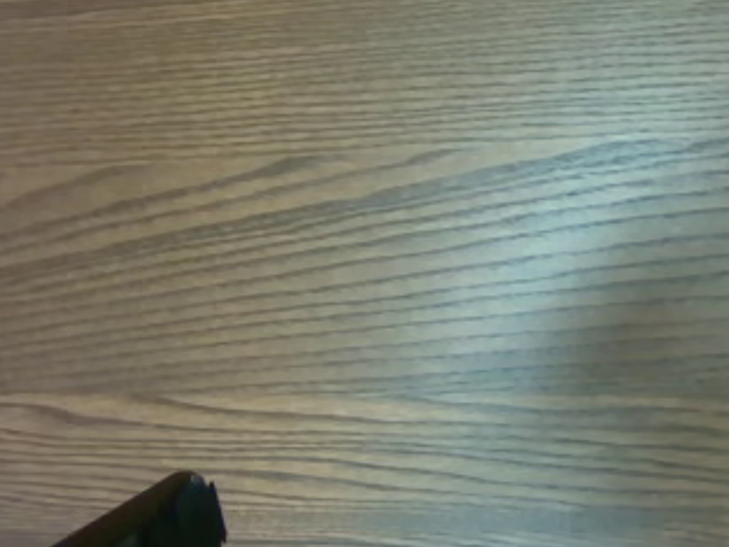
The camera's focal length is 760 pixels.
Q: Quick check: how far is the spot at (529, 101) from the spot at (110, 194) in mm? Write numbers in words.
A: two hundred twenty-four millimetres
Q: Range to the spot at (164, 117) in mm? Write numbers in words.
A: four hundred thirteen millimetres
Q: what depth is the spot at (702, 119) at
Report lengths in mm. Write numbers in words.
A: three hundred twenty-five millimetres
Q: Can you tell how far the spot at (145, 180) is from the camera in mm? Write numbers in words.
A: four hundred seventeen millimetres
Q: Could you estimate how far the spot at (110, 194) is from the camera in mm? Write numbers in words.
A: four hundred twenty-four millimetres
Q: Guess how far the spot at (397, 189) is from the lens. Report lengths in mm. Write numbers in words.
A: three hundred seventy-four millimetres
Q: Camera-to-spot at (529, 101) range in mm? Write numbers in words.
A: three hundred fifty-one millimetres
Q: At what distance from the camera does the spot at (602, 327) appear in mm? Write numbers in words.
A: three hundred forty-four millimetres
